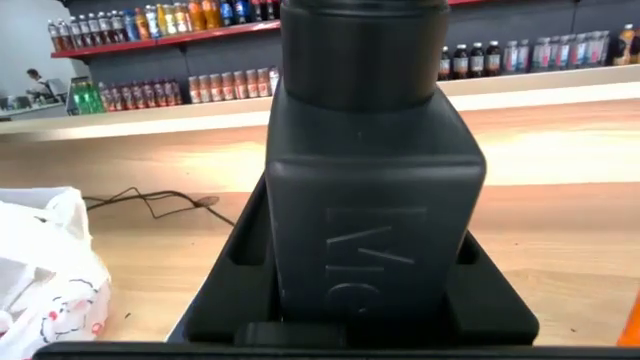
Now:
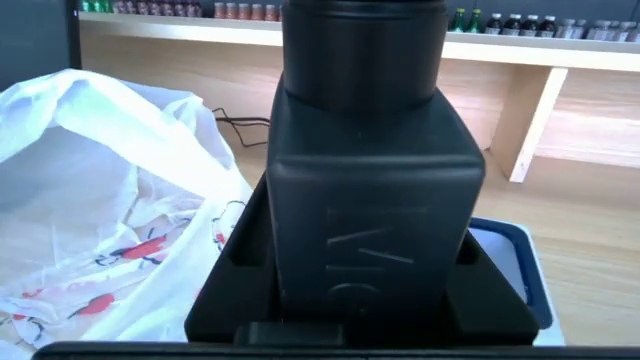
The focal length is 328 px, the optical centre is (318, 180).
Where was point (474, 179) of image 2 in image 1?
on the gripper
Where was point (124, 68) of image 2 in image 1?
[61, 163]
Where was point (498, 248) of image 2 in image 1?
hidden
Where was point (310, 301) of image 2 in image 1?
on the gripper
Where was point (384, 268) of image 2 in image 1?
on the gripper
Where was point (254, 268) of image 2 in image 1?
on the gripper
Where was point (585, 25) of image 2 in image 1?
[529, 43]
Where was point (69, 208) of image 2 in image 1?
out of view
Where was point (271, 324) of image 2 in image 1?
on the gripper
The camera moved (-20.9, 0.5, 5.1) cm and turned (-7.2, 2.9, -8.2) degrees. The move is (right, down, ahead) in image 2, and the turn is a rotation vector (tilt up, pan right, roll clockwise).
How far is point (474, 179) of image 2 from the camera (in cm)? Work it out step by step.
Same point in image 1: it moves with the camera, so can't triangulate
Estimated depth ≈ 5.2 cm
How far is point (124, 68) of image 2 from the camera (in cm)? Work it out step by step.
Same point in image 1: (61, 163)
Lens distortion: small
Corrected for the turn = (61, 163) rotated by (7.2, -2.9, 8.2) degrees = (35, 79)
Shift in x = 35 - 124 = -89 px
Pixels from centre = 35 - 318 = -283 px
Depth = (focal length · move right - pixels from centre · move ahead) / shift = (328 · (-20.9) - (-283) · 5.1) / (-89) = (-6855.2 - (-1443.3)) / (-89) = -5411.9 / (-89) = 60.8 cm
